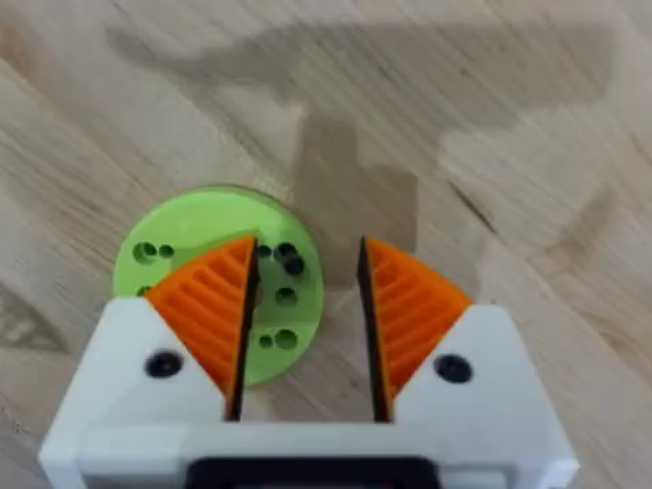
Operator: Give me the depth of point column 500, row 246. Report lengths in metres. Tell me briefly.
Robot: The estimated depth of point column 500, row 246 from the camera is 0.229m.
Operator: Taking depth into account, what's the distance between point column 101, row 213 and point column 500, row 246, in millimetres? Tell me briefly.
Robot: The distance separating point column 101, row 213 and point column 500, row 246 is roughly 179mm.
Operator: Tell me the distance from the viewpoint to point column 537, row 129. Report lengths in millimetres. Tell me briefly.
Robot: In camera coordinates, point column 537, row 129 has a depth of 216mm.
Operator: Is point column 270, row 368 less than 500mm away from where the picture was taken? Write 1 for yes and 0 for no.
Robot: 1
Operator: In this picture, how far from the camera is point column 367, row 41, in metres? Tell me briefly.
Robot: Seen from the camera, point column 367, row 41 lies at a depth of 0.202m.
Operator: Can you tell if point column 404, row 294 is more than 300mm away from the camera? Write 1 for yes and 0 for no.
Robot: 0
